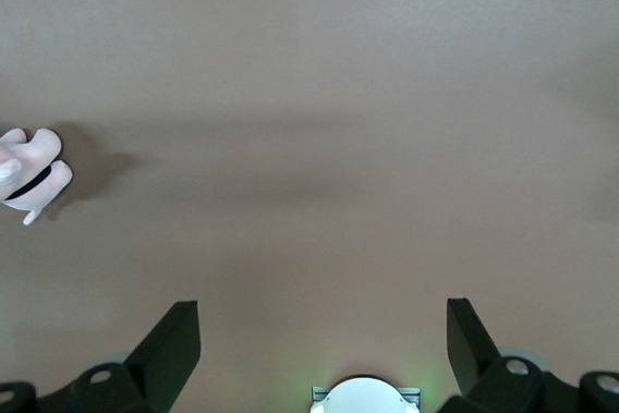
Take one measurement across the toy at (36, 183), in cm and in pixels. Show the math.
Real size ≈ 13.1 cm
Edges: (36, 132), (36, 217)
Size in the image = 217 − 132 = 85 px
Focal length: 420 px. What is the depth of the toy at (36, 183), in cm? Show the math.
Distance from the camera = focal length × real size / size in the image = 420 × 13.1 / 85 = 64.7 cm
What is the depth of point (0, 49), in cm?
61.0
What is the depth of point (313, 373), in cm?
72.2
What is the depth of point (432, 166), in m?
0.629
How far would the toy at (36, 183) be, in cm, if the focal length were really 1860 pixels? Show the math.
Distance from the camera = focal length × real size / size in the image = 1860 × 13.1 / 85 = 286.7 cm
